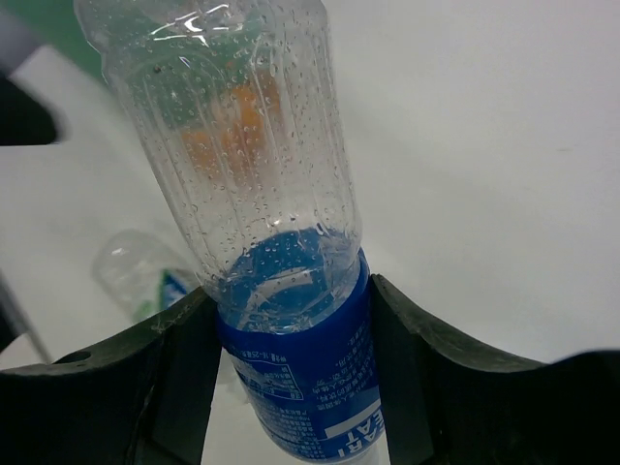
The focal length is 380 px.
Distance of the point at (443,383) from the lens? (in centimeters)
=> It's 6.2 cm away.
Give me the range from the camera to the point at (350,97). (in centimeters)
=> Close to 41.0 cm.
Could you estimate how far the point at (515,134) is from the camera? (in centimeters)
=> The point at (515,134) sits about 35.7 cm away.
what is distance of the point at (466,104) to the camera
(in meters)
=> It's 0.377 m away.
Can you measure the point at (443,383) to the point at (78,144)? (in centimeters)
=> Around 54.6 cm, point to point.
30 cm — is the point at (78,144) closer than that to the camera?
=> no
